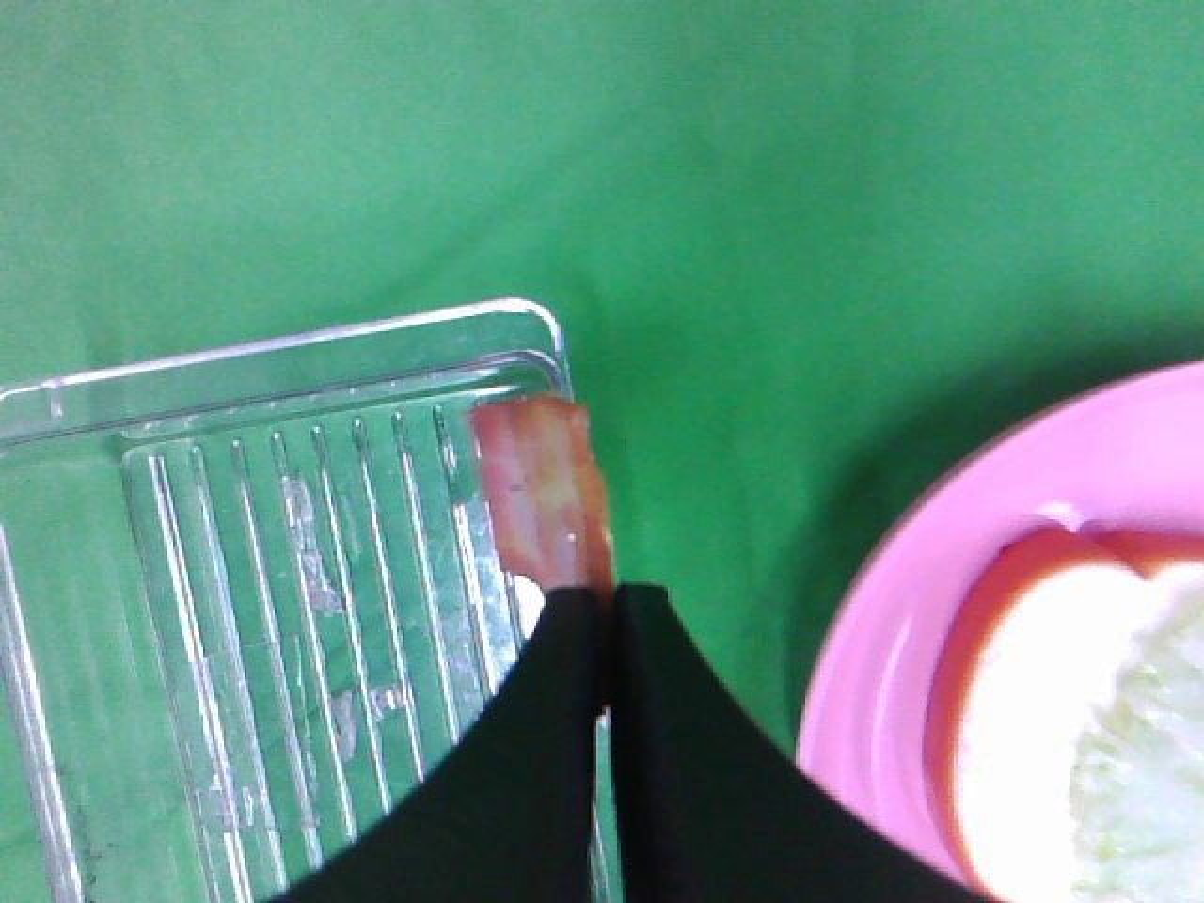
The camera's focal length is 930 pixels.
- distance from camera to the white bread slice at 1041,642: 22 cm
